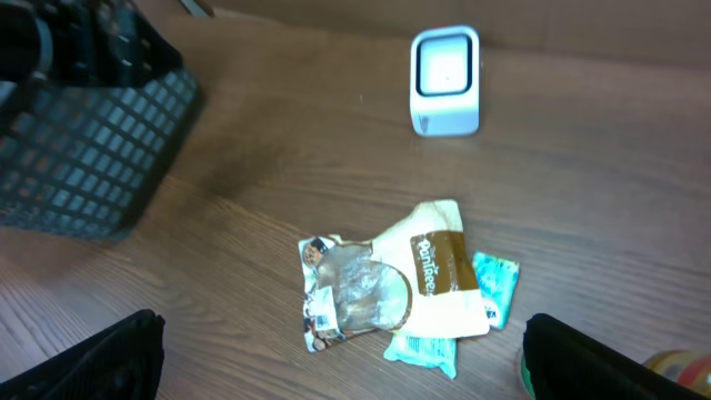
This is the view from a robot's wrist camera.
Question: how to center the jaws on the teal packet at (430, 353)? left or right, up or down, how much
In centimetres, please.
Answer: Right by 8.4 centimetres, down by 24.7 centimetres.

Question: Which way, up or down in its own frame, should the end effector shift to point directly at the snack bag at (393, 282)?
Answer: Down.

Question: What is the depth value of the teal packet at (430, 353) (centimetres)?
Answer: About 39.4 centimetres.

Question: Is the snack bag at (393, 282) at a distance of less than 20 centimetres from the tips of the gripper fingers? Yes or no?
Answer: No.

